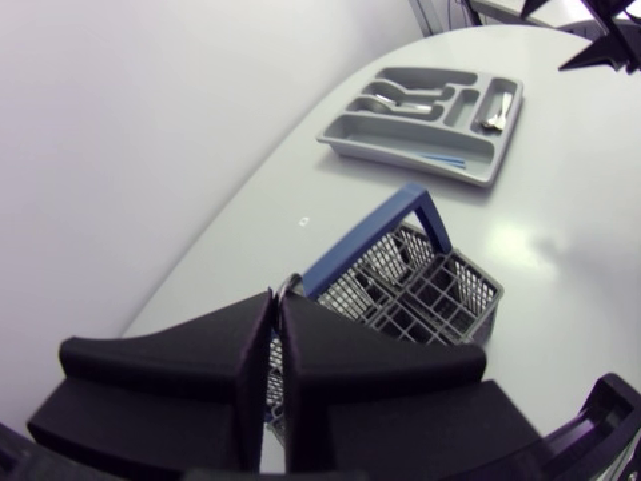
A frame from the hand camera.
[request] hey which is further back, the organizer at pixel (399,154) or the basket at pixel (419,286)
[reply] the organizer
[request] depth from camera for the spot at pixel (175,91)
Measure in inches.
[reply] I'd estimate 21.8 inches.
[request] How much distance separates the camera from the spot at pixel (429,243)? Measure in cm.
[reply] Roughly 25.3 centimeters.
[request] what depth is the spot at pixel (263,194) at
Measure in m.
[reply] Around 0.668 meters.
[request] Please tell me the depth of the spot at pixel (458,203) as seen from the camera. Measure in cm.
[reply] It's about 41.4 centimeters away.
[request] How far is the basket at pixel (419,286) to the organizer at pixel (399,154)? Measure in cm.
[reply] roughly 27.3 centimeters
